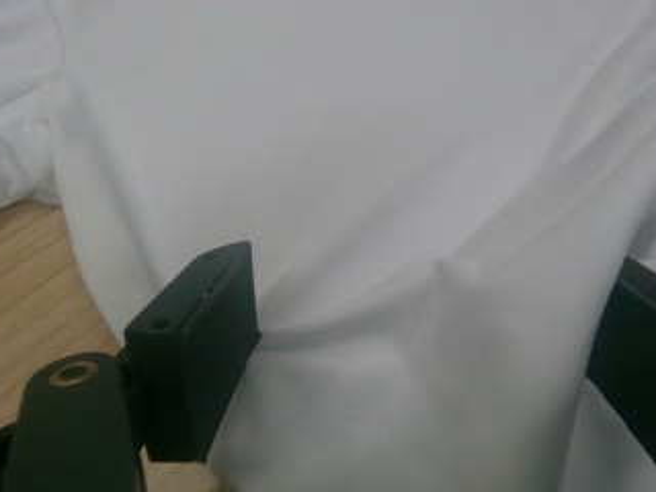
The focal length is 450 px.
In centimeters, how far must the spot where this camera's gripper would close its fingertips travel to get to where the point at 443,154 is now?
3.3

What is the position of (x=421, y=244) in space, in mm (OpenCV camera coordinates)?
(21, 0, 99)

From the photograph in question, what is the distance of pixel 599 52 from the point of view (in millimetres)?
131

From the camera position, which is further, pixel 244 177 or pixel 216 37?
pixel 216 37

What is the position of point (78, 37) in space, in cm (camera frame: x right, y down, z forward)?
(-8.1, -6.9, 15.4)

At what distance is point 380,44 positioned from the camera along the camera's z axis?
5.56 inches

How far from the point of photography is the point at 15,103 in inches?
5.30

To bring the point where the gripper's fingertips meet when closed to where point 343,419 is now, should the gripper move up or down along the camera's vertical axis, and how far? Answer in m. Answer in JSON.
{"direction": "down", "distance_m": 0.025}

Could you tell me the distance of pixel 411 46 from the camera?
140 millimetres

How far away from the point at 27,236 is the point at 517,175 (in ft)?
0.42

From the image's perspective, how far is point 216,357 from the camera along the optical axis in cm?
7.6

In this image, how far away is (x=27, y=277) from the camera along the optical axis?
119mm

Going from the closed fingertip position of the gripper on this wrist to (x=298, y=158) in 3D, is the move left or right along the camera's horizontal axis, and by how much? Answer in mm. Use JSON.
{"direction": "left", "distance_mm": 28}

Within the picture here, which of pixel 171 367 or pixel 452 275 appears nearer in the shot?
pixel 171 367

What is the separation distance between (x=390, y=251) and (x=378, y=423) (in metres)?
0.04

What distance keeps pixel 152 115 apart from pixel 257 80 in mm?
31

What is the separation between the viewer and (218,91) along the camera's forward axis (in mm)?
135

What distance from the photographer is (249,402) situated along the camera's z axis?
88 millimetres

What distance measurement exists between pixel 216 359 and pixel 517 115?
0.325ft

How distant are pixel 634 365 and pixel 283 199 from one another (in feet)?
0.26

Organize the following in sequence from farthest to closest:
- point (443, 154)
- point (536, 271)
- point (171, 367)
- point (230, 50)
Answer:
point (230, 50), point (443, 154), point (536, 271), point (171, 367)

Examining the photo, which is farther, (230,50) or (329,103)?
(230,50)

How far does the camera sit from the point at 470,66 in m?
0.13

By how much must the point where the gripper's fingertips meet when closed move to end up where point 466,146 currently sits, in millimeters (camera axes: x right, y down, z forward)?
(16, -34, 2)

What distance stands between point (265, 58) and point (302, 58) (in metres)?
0.01

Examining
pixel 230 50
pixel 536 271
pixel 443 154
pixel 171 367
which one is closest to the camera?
pixel 171 367

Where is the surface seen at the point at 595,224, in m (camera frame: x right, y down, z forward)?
(0.058, -0.005, 0.091)
